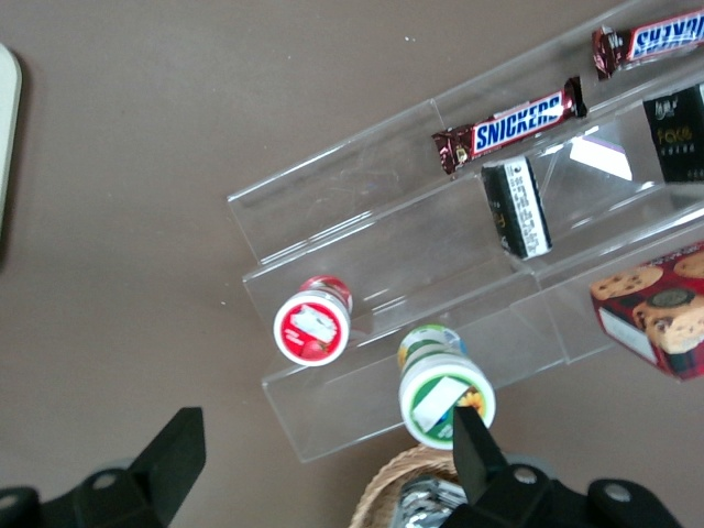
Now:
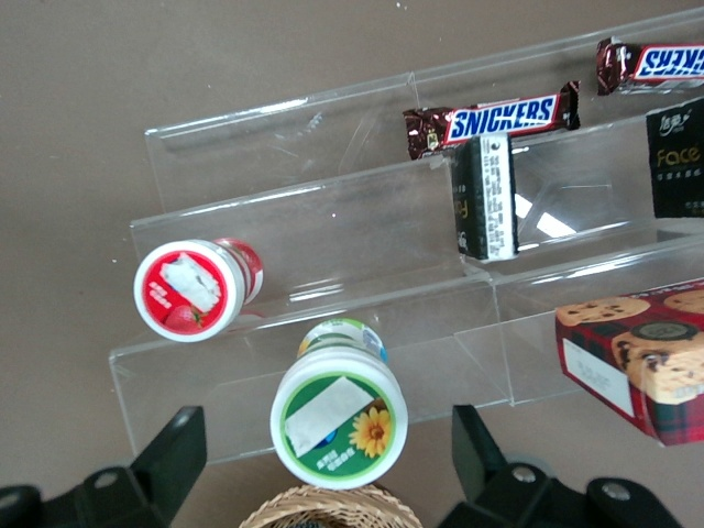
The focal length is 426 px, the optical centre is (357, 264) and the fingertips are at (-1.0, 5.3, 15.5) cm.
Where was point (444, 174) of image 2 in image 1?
[478, 186]
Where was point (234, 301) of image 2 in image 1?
[347, 331]
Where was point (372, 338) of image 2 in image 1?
[451, 336]
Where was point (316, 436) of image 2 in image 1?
[434, 417]
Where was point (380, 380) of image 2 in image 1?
[469, 373]
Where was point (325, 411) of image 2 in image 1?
[438, 401]
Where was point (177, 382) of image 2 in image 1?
[313, 391]
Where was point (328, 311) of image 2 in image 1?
[412, 319]
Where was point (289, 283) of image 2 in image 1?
[373, 298]
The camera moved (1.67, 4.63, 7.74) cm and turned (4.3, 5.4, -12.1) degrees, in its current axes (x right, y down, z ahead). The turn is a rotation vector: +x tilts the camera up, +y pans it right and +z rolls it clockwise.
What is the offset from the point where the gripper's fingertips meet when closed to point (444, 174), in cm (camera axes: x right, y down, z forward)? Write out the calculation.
Same point in image 1: (478, 186)
Lens distortion: small
With the camera's turn undone = (478, 186) rotated by (-4.3, -5.4, 12.1) degrees = (445, 242)
Disparity in y = 242 - 174 = 68 px
Pixels from centre = 242 - 264 = -22 px
Depth = (focal length × move down - pixels from centre × move ahead) / disparity = (426 × 4.63 - (-22) × 7.74) / 68 = (1972.38 - (-170.28)) / 68 = 2142.66 / 68 = 31.5 cm
Right of the camera = (x - centre x) × depth / focal length = (444 - 357) × 31.5 / 426 = 6.4 cm
Down from the camera = (y - centre y) × depth / focal length = (174 - 264) × 31.5 / 426 = -6.7 cm
Offset = (right, down, depth) - fingertips = (6.4, -6.7, 31.5) - (-1.0, 5.3, 15.5) = (7.4, -12.0, 16.0) cm
If I closed now, would that point be between the fingertips? no
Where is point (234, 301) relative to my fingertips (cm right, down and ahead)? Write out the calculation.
Same point in image 1: (347, 331)
Lens distortion: small
With the camera's turn undone = (347, 331) rotated by (-4.3, -5.4, 12.1) degrees = (289, 357)
Disparity in y = 357 - 301 = 56 px
Pixels from centre = 357 - 264 = 93 px
Depth = (focal length × move down - pixels from centre × move ahead) / disparity = (426 × 4.63 - 93 × 7.74) / 56 = (1972.38 - 719.82) / 56 = 1252.56 / 56 = 22.4 cm
Right of the camera = (x - centre x) × depth / focal length = (234 - 357) × 22.4 / 426 = -6.5 cm
Down from the camera = (y - centre y) × depth / focal length = (301 - 264) × 22.4 / 426 = 1.9 cm
Offset = (right, down, depth) - fingertips = (-6.5, 1.9, 22.4) - (-1.0, 5.3, 15.5) = (-5.5, -3.4, 6.9) cm
If I closed now, would that point be between the fingertips? no
